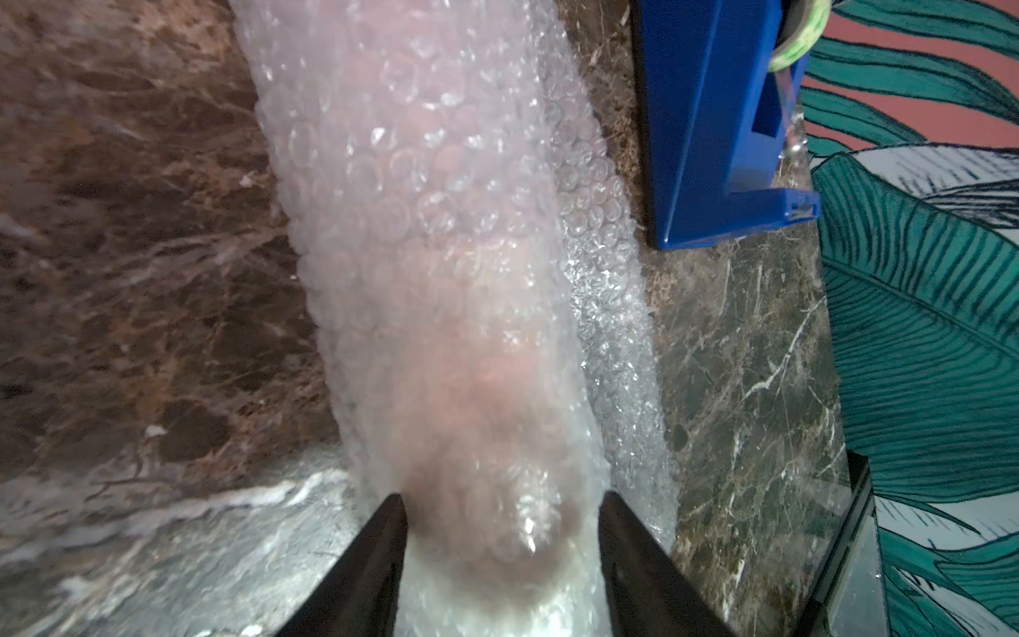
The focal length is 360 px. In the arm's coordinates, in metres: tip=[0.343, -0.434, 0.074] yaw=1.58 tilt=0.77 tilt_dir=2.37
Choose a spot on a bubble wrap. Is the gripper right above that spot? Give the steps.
Bubble wrap: at (441, 248)
Going straight down, the gripper lands at: (501, 511)
Gap right in the image: about -0.016 m
Gap up in the image: about 0.065 m
Image right, in the arm's axes = (cos(yaw), sin(yaw)) = (cos(1.58), sin(1.58)) = (-0.009, 1.000)
Image up, in the arm's axes = (-sin(yaw), cos(yaw)) = (-1.000, -0.009)
Move = gap right * image right + gap up * image up = -0.016 * (-0.009, 1.000) + 0.065 * (-1.000, -0.009) = (-0.065, -0.017) m
Target = tip + move = (0.343, -0.434) + (-0.065, -0.017) = (0.278, -0.451) m
Length of the move = sqrt((-0.065)^2 + (-0.017)^2) = 0.067 m
Lined up (within 0.02 m)? 0.067 >= 0.02, so no
